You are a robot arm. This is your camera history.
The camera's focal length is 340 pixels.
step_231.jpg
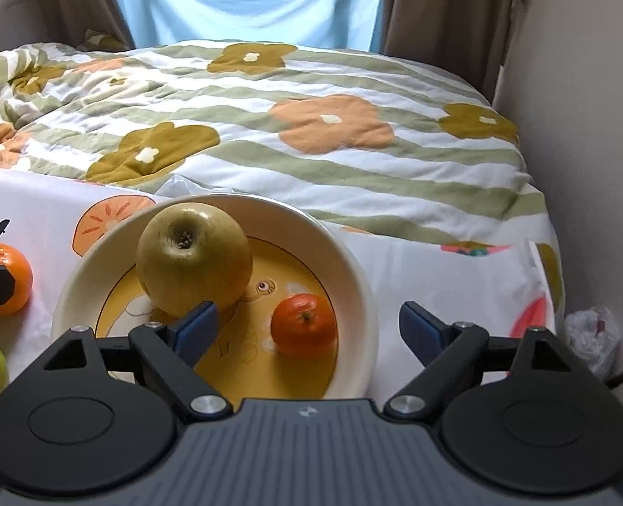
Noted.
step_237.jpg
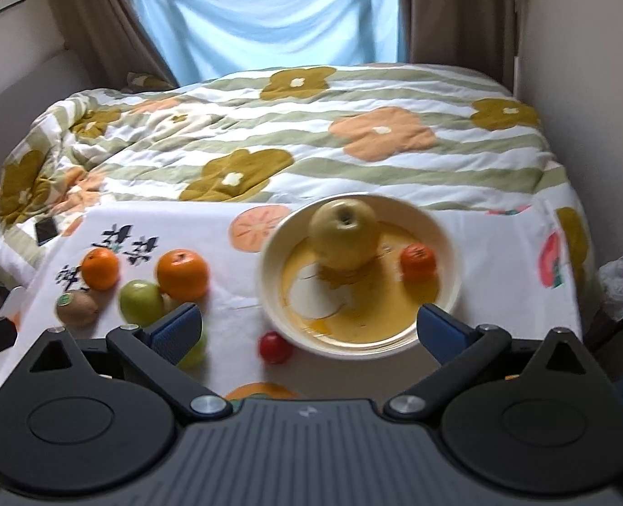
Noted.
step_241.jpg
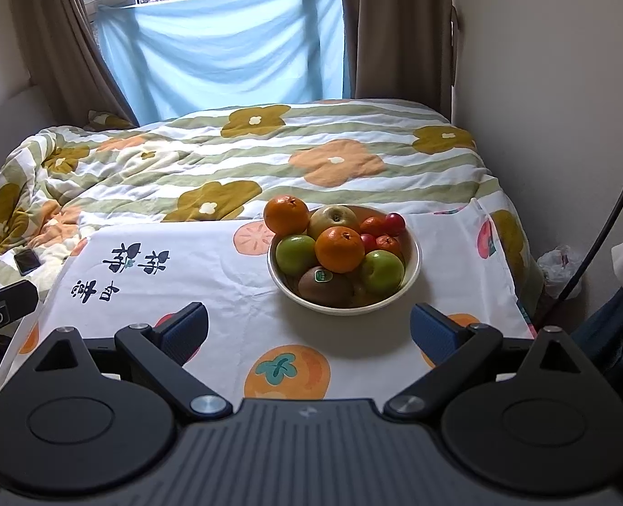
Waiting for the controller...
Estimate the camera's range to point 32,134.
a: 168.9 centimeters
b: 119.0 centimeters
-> b
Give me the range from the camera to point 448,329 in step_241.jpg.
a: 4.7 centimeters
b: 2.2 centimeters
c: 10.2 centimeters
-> c
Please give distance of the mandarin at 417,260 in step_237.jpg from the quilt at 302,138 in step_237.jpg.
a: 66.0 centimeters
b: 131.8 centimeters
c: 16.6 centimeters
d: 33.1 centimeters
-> a
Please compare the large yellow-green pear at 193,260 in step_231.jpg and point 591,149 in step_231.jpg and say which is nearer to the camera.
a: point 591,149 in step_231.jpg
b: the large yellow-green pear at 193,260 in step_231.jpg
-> b
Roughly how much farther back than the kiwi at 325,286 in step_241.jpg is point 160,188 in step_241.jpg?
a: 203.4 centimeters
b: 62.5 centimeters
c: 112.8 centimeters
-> b
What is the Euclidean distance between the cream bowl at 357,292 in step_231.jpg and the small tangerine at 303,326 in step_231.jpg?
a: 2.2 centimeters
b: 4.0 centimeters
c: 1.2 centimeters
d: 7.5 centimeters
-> b
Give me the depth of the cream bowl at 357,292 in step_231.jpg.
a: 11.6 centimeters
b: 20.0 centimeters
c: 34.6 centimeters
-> b
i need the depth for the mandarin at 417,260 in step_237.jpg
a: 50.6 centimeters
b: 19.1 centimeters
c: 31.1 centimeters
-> c
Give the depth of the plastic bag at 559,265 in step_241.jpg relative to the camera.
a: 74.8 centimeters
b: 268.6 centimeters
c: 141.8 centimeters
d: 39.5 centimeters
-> a
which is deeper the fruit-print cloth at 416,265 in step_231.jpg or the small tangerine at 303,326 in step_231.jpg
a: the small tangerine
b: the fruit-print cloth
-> b
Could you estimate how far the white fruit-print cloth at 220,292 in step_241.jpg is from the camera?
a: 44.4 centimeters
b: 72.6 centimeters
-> a
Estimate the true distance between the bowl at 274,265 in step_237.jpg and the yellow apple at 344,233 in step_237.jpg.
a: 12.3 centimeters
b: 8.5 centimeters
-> b
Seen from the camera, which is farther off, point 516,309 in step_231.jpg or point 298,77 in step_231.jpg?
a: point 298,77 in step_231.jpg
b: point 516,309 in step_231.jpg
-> a
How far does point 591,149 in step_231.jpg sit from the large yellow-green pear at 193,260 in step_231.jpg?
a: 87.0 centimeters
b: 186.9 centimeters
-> a
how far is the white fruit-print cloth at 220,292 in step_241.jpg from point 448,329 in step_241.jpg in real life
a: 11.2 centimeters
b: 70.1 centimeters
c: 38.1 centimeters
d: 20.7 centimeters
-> c
